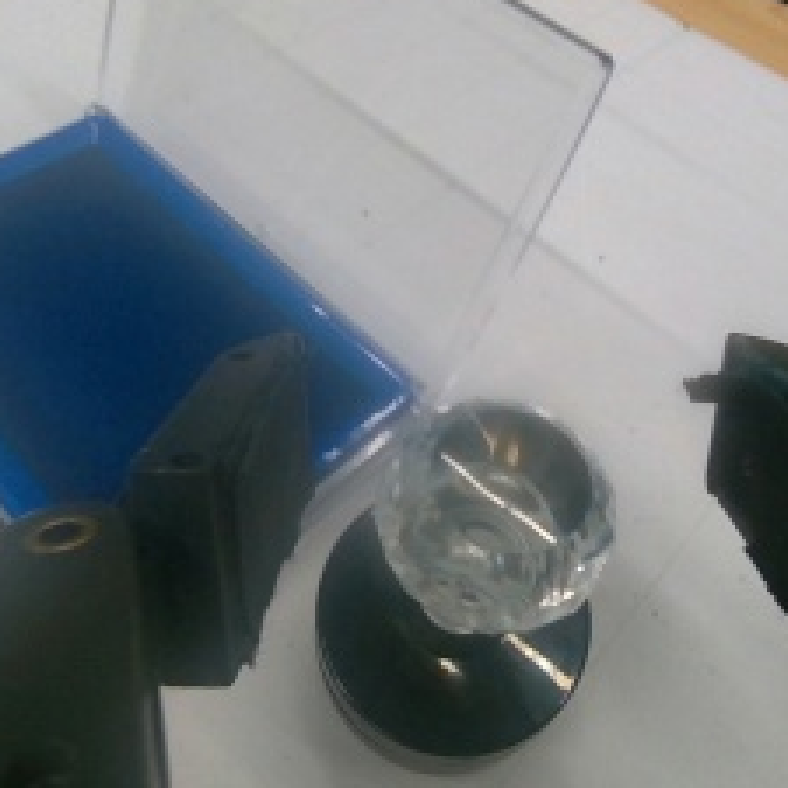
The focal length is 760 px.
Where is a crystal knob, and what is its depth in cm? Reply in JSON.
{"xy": [492, 534], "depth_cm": 10.4}
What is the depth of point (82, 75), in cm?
25.5
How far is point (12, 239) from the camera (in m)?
0.193
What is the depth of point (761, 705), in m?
0.164
